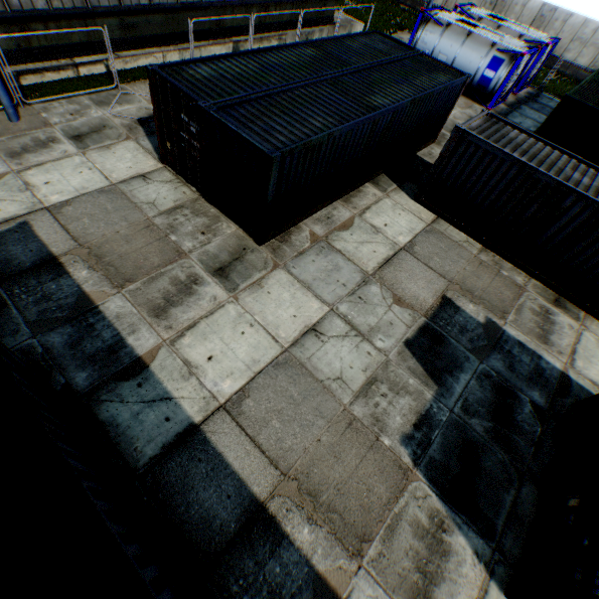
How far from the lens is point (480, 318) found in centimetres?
1007

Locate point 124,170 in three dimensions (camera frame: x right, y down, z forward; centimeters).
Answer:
(-599, -440, 1083)

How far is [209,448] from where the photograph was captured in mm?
6496

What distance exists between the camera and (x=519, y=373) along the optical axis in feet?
30.0

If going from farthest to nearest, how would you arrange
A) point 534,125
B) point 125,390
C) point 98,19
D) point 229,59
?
point 534,125
point 98,19
point 229,59
point 125,390

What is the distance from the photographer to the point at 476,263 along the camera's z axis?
11.6 meters

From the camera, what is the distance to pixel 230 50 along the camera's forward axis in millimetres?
18216

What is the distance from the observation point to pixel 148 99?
45.2ft

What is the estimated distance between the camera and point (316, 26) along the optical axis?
22.4 metres

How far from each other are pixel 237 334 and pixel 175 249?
3.34m

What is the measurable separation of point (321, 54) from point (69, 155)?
9993 millimetres

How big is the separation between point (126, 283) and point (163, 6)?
15020 mm

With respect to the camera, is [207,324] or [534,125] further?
[534,125]

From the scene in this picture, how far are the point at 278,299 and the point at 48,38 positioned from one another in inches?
586

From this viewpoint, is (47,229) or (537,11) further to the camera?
(537,11)

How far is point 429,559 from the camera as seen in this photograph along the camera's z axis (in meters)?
6.18

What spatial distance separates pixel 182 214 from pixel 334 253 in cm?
501

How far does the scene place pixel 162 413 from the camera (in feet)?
22.0

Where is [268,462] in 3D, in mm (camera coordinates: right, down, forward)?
(-646, 3329, 6568)

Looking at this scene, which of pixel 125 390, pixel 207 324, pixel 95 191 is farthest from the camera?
pixel 95 191

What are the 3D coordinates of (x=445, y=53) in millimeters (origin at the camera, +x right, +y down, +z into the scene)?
(9160, -15467, 20519)

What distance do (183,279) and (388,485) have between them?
698 cm
